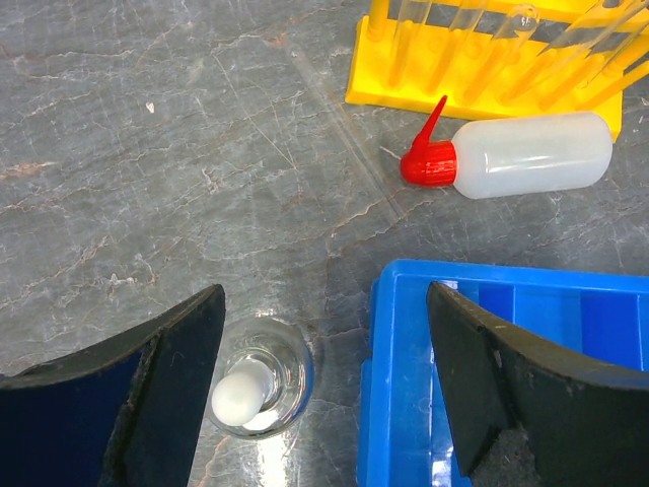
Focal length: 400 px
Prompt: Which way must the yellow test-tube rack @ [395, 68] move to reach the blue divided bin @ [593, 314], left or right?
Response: right

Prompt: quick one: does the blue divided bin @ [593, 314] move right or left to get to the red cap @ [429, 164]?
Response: left

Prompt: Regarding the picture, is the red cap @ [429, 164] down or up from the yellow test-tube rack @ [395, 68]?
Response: down

